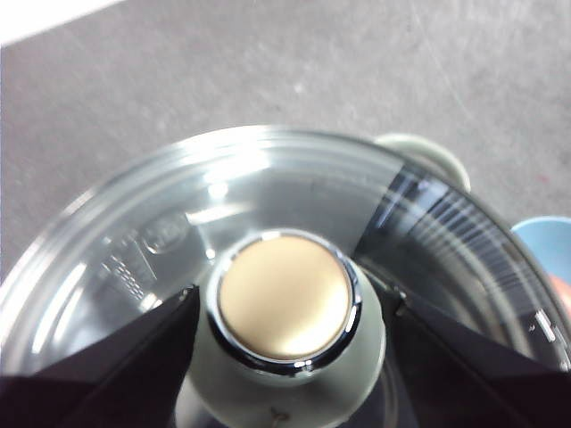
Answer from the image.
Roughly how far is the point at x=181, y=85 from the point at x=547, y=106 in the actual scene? 40.9 cm.
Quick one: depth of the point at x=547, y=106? 45.1 cm.
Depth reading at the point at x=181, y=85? 46.0 cm.
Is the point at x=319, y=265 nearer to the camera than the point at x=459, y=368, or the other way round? The point at x=459, y=368.
